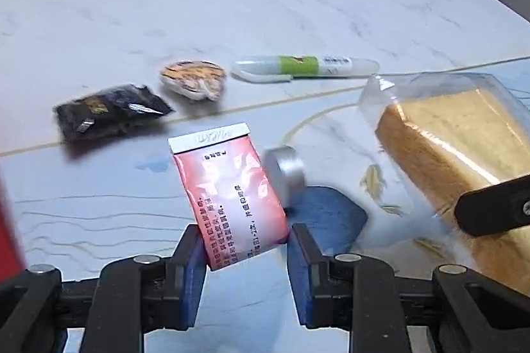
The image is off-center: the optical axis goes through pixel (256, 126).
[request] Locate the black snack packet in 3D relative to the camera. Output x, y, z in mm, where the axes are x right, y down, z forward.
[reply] -96, -6, 331
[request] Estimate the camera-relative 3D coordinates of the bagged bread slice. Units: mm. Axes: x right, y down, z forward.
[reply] 93, 10, 197
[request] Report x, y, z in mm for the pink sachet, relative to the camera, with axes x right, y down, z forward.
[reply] -1, 31, 148
